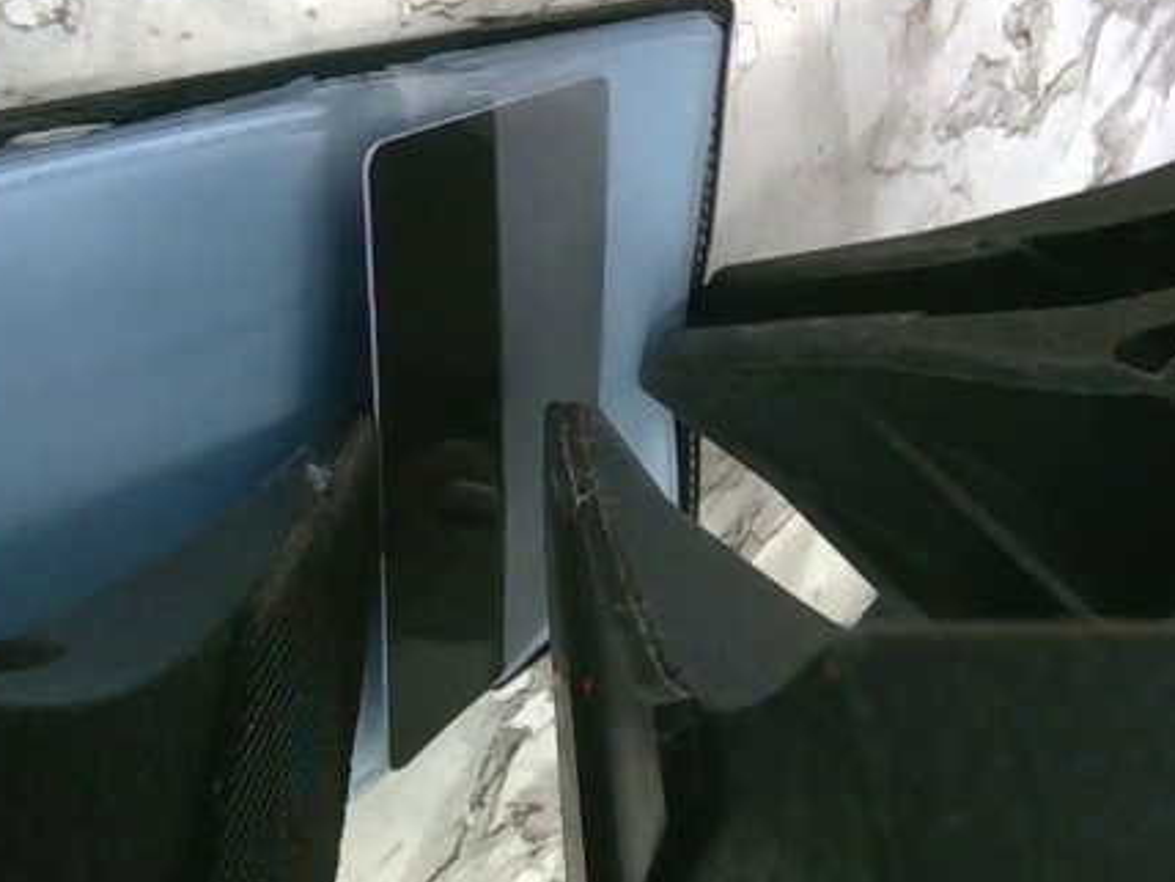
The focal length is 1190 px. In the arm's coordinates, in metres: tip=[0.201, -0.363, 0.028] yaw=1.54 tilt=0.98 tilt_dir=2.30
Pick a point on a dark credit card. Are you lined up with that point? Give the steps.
Dark credit card: pixel (446, 267)
Spot straight below the gripper: (420, 413)
Offset right in the image ≈ 0.005 m
Offset up in the image ≈ 0.018 m
Image right, in the arm's axes = (cos(yaw), sin(yaw)) = (cos(1.54), sin(1.54)) = (0.031, 1.000)
Image up, in the arm's axes = (-sin(yaw), cos(yaw)) = (-1.000, 0.031)
Move = offset right · image right + offset up · image up = 0.005 · (0.031, 1.000) + 0.018 · (-1.000, 0.031) = (-0.018, 0.006) m
Goal = tip + move = (0.201, -0.363) + (-0.018, 0.006) = (0.183, -0.357) m
Distance to move = √((-0.018)² + 0.006²) = 0.019 m
Lined up (within 0.02 m)? 0.019 < 0.02, so yes
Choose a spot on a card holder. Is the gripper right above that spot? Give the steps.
Card holder: pixel (34, 322)
Spot straight below the gripper: (420, 413)
Offset right in the image ≈ -0.048 m
Offset up in the image ≈ 0.022 m
Image right, in the arm's axes = (cos(yaw), sin(yaw)) = (cos(1.54), sin(1.54)) = (0.031, 1.000)
Image up, in the arm's axes = (-sin(yaw), cos(yaw)) = (-1.000, 0.031)
Move = offset right · image right + offset up · image up = -0.048 · (0.031, 1.000) + 0.022 · (-1.000, 0.031) = (-0.023, -0.047) m
Goal = tip + move = (0.201, -0.363) + (-0.023, -0.047) = (0.178, -0.410) m
Distance to move = √((-0.023)² + (-0.047)²) = 0.052 m
Lined up (within 0.02 m)? 0.052 ≥ 0.02, so no
